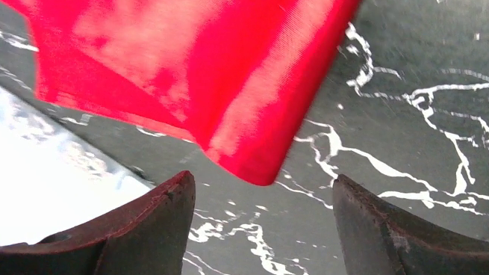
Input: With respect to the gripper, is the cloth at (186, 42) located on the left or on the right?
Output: left
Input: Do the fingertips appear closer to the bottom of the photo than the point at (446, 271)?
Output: no
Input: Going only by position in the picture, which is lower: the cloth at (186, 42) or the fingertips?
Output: the fingertips
